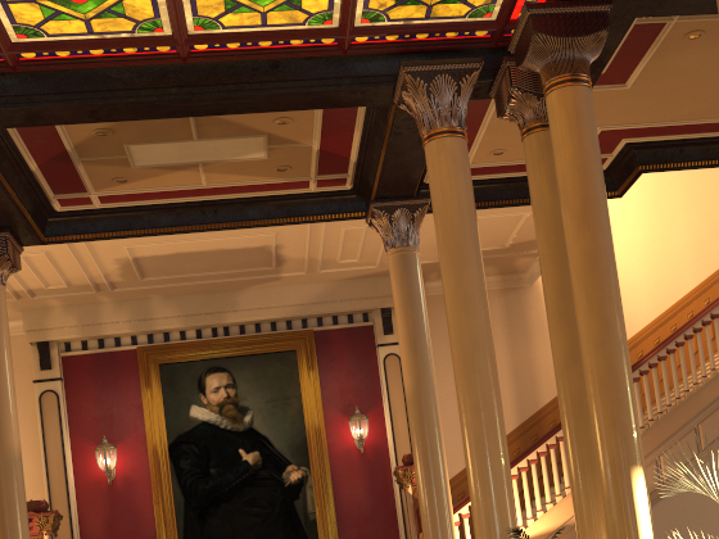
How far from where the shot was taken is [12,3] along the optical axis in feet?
27.8

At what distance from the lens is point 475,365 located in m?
8.76

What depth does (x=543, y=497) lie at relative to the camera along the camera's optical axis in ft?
52.5

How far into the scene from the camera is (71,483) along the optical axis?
16.1 m

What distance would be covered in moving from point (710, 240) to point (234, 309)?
25.4 ft

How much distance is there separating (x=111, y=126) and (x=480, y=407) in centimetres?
433

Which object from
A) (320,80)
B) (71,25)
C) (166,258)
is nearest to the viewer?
(71,25)

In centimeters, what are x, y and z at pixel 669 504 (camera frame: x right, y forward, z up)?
(382, 1313, -284)

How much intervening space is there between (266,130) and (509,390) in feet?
25.1

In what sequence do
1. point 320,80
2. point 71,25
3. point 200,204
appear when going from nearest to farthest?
point 71,25, point 320,80, point 200,204

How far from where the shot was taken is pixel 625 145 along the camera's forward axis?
12.4m

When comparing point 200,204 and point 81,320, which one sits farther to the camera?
point 81,320

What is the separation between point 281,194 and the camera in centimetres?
1270

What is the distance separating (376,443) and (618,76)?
7.70 metres

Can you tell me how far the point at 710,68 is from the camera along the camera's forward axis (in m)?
10.7

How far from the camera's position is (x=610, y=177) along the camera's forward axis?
43.1 ft

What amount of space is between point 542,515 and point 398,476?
70.8 inches

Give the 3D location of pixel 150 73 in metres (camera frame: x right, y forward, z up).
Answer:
(-1.62, 9.45, 1.48)

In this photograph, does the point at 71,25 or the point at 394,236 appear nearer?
the point at 71,25

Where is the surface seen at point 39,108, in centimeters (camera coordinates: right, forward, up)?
(-246, 941, 119)

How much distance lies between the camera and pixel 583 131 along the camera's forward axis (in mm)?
8445

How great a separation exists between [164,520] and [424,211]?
659 cm
